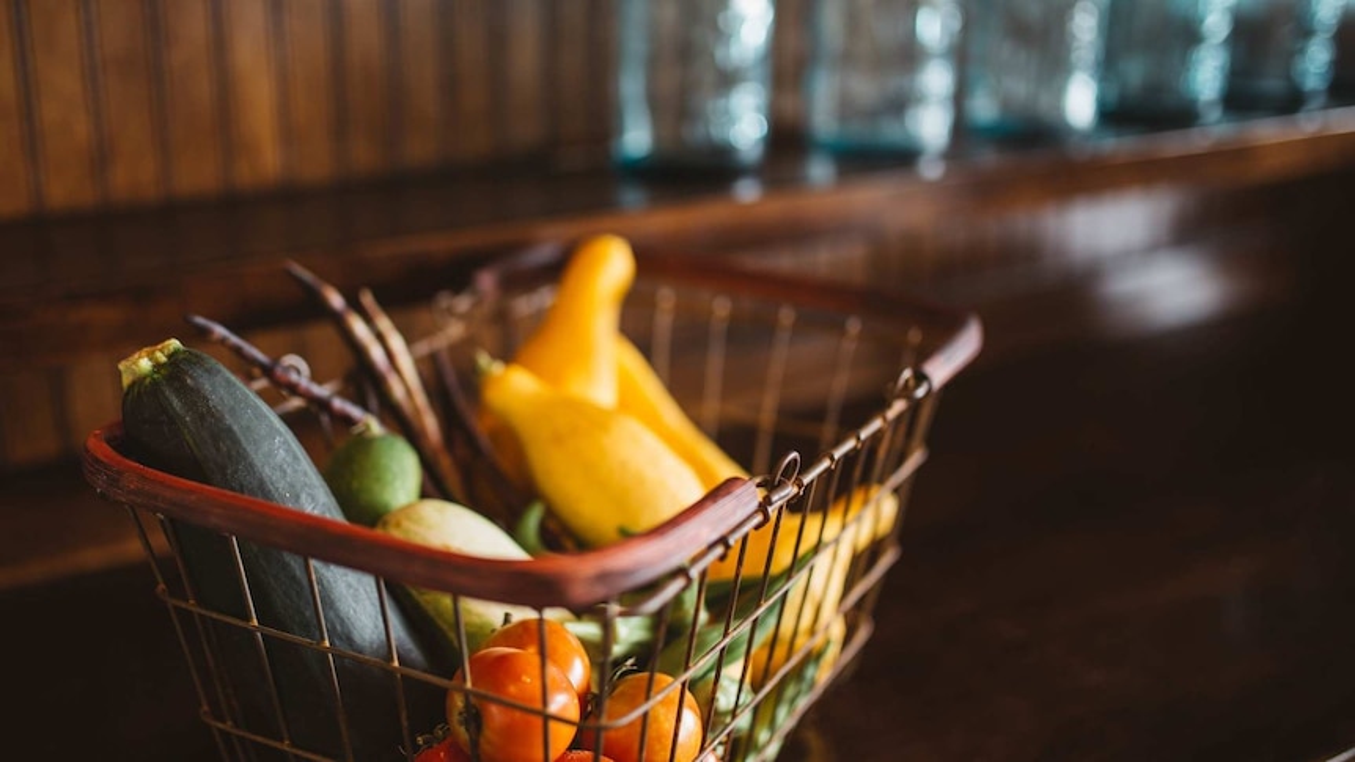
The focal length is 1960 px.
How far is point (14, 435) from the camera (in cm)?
141.7
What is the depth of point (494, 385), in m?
1.131
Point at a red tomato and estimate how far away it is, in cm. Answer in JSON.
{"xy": [547, 646], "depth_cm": 88.9}
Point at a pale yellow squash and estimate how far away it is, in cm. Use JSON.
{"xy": [590, 459], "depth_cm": 110.4}
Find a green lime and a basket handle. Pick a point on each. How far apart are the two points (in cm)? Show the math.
Green lime: pixel (374, 475), depth ~ 100.5 cm
Basket handle: pixel (423, 560), depth ~ 78.7 cm
Difference in the image plane ~ 5.8 cm
Depth difference = 100.5 - 78.7 = 21.8 cm
Distance = sqrt(difference in the image plane**2 + depth difference**2) = sqrt(5.8**2 + 21.8**2) = 22.6 cm
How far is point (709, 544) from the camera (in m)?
0.833
